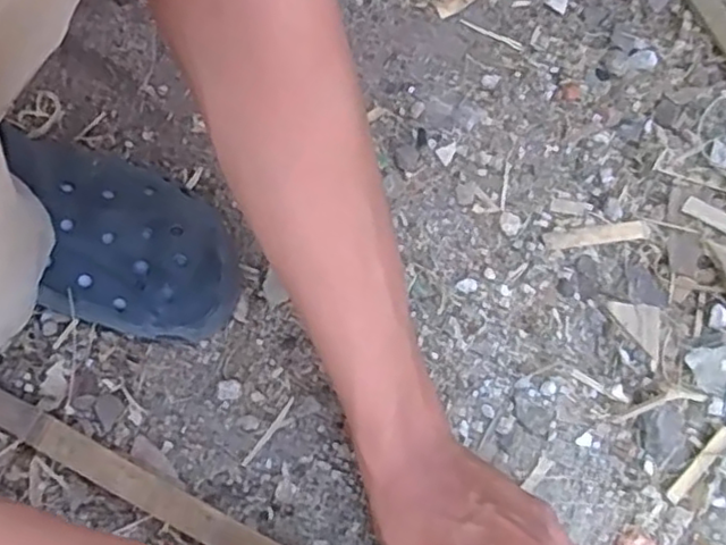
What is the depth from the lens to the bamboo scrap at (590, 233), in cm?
51.9
